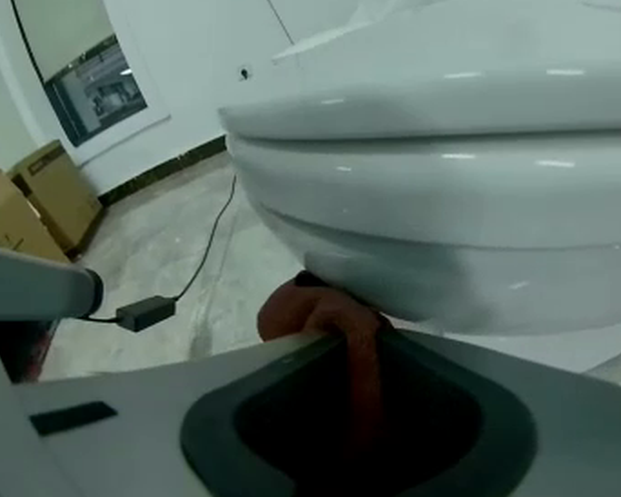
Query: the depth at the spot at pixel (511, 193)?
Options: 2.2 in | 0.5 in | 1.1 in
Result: 2.2 in
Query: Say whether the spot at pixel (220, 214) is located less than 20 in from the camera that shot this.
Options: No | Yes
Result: No
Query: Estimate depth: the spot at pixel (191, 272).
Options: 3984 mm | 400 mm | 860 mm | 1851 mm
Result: 860 mm
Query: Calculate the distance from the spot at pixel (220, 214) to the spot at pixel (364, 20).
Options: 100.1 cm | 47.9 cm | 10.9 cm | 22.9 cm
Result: 100.1 cm
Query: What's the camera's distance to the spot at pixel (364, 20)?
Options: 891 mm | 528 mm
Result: 891 mm
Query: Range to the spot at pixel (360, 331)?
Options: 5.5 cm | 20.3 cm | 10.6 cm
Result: 10.6 cm
